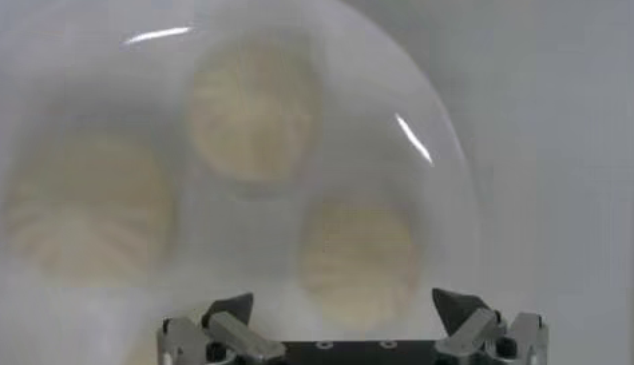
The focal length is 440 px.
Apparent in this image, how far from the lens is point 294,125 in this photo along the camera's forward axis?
0.273 m

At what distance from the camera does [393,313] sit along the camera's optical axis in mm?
284

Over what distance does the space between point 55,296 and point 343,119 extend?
19.0cm

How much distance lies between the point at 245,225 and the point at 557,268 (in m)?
0.242

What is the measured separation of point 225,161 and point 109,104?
0.226 feet

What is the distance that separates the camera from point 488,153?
320 mm

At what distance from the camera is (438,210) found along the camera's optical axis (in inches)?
11.42

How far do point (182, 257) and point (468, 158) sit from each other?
8.08 inches

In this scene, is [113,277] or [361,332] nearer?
[113,277]

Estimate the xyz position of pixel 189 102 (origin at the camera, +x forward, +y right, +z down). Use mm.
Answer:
(256, -73, -46)

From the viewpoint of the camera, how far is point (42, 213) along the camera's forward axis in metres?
0.231

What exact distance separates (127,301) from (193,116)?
109mm

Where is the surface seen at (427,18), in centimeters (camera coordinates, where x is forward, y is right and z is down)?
(31.2, 7.8, -11.5)

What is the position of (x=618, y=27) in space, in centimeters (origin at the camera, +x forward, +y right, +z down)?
(36.3, 25.1, -12.9)

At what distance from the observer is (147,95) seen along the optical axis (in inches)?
9.81

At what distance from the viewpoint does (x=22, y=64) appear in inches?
8.87

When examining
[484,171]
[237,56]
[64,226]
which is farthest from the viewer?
[484,171]

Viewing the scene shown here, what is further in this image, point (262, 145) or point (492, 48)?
point (492, 48)

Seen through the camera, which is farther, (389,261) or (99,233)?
(389,261)

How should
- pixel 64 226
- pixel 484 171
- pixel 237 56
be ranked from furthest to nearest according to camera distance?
pixel 484 171 → pixel 237 56 → pixel 64 226

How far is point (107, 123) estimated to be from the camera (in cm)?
24.2

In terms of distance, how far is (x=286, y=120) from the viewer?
0.892 feet

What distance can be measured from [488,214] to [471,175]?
0.031 m
